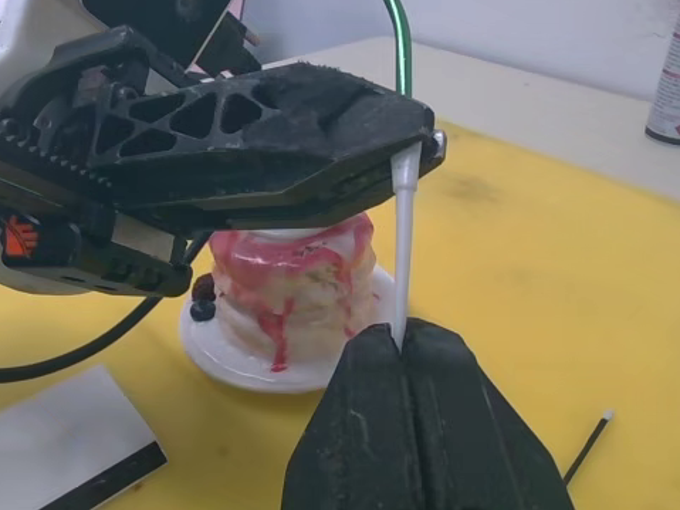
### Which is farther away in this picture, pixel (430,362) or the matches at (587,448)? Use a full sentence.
Of pixel (430,362) and the matches at (587,448), the camera is farther from the matches at (587,448).

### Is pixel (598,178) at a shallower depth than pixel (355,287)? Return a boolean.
false

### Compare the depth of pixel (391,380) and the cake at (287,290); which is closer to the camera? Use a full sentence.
Comparing pixel (391,380) and the cake at (287,290), the smaller distance from the camera belongs to pixel (391,380).

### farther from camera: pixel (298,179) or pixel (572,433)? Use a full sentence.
Depth comparison of pixel (298,179) and pixel (572,433): the farther is pixel (572,433).

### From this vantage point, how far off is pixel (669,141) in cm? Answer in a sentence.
The distance between the camera and pixel (669,141) comes out to 54.1 cm.

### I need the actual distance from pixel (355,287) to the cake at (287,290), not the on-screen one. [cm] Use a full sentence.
The actual distance between pixel (355,287) and the cake at (287,290) is close to 3.3 cm.

